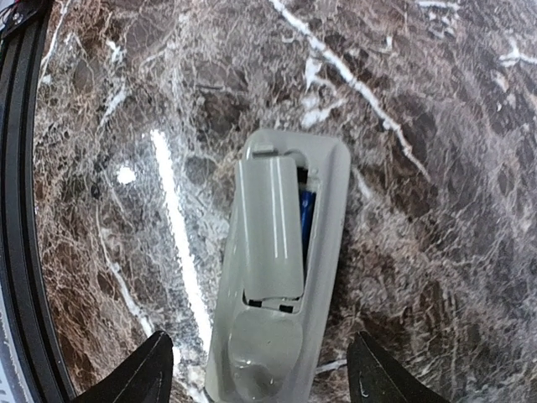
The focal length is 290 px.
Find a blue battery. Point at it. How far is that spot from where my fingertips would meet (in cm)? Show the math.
Where the fingertips would meet: pixel (261, 348), depth ≈ 9.4 cm
Blue battery: pixel (306, 196), depth ≈ 11.7 cm
Forward = object depth - fingertip depth = 11.7 - 9.4 = 2.3 cm
Right of the fingertips ≈ 1.8 cm
Down from the fingertips ≈ -5.4 cm
Total distance = sqrt(forward^2 + right^2 + down^2) = sqrt(2.3^2 + 1.8^2 + (-5.4)^2) = 6.1 cm
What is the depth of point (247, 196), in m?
0.114
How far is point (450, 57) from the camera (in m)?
0.139
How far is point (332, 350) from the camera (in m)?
0.125
